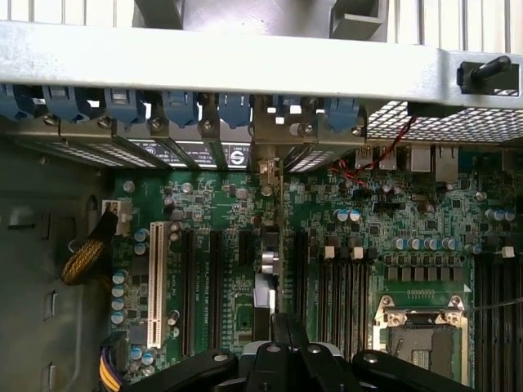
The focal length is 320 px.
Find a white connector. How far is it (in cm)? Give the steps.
Pixel: (157, 314)
Edges: (156, 347), (159, 222)
Size in the image = √((159 − 156)² + (347 − 222)²) = 125 px
Real size ≈ 8.6 cm
Depth = focal length × real size ÷ size in the image = 320 × 8.6 ÷ 125 = 22.0 cm
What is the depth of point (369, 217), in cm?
24.5
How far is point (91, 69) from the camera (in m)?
0.084
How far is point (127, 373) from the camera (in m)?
0.222
